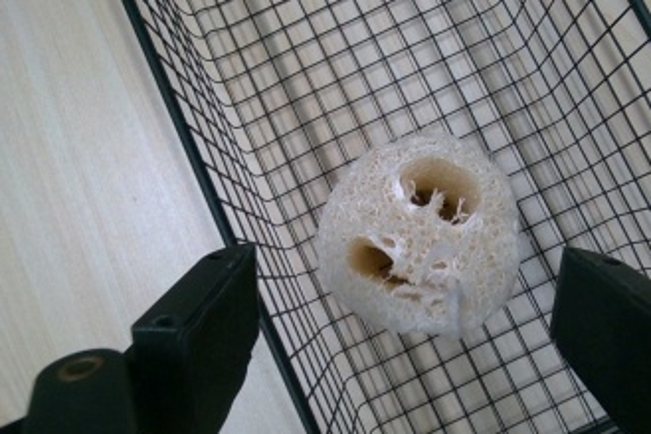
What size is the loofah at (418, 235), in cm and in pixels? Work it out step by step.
Real size ≈ 5.7 cm
Edges: (319, 235), (517, 235)
Apparent size = 517 - 319 = 198 px
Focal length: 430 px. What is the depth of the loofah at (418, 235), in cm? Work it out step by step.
Distance = focal length · real size / apparent size = 430 · 5.7 / 198 = 12.4 cm
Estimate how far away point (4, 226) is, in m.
0.213
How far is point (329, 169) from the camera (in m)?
0.207
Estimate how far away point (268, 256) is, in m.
0.207
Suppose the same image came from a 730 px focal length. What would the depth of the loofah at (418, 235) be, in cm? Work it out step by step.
Distance = focal length · real size / apparent size = 730 · 5.7 / 198 = 21.0 cm
